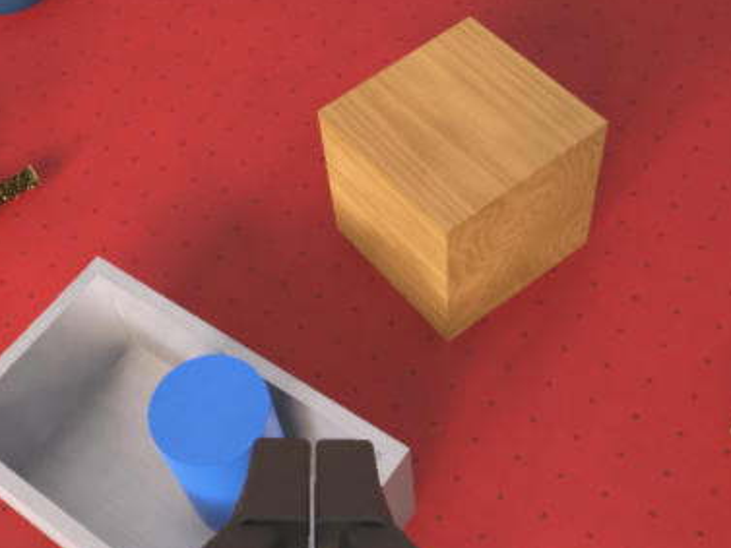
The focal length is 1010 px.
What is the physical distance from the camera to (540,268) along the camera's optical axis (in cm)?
34.8

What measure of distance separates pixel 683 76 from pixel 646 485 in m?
0.171

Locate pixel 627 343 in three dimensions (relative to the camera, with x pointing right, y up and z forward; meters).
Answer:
(0.085, -0.023, 0.336)

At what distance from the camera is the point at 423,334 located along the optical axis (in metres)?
0.343

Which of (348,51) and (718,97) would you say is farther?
(348,51)

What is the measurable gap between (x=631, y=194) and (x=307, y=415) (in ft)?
0.508

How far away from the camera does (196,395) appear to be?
27.1cm

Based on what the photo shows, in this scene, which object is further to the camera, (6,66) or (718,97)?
(6,66)

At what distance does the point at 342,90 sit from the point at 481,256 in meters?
0.126

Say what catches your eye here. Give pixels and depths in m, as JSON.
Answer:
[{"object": "block", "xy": [462, 173], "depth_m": 0.300}, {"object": "tray", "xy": [103, 444], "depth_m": 0.326}, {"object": "cylinder", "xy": [212, 428], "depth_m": 0.265}]

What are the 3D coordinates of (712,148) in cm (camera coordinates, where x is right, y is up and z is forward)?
(12.7, 4.6, 37.8)

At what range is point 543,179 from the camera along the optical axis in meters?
0.305

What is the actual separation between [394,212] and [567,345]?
7.5 cm

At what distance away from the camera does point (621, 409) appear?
323mm

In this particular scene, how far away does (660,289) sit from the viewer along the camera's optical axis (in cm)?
34.6

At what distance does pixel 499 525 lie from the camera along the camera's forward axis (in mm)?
305

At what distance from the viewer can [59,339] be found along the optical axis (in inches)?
12.16
